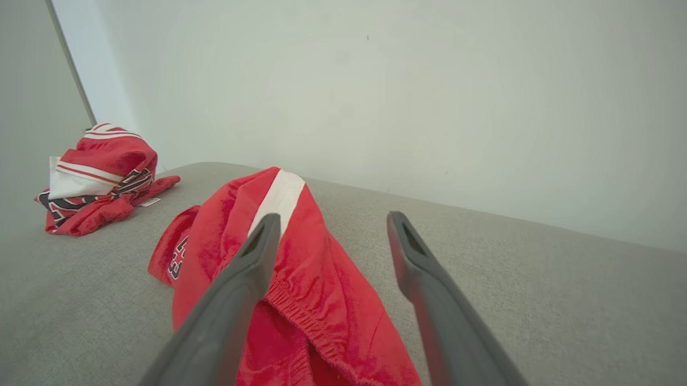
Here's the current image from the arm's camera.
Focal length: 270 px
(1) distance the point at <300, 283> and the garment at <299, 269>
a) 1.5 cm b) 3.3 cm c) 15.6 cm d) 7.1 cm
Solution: a
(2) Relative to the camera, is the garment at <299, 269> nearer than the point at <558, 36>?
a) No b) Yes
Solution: b
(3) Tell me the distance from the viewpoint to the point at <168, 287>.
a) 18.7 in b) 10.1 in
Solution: b
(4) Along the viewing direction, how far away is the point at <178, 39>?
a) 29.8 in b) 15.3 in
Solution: a
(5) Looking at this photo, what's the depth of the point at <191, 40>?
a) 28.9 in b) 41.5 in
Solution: a
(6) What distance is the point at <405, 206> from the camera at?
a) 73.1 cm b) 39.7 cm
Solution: b
